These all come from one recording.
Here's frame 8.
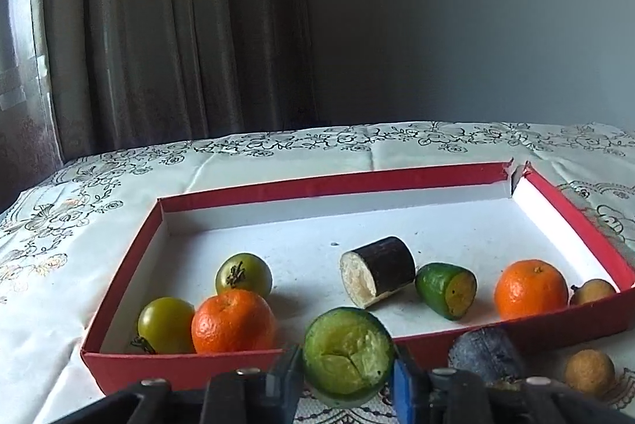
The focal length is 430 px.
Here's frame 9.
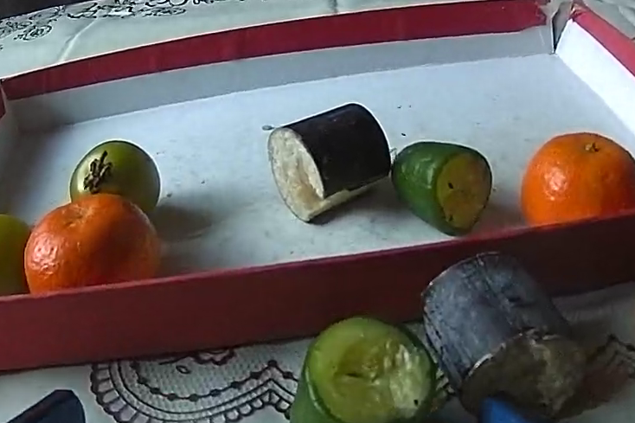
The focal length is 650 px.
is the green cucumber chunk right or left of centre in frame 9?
right
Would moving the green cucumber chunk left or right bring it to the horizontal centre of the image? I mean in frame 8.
left
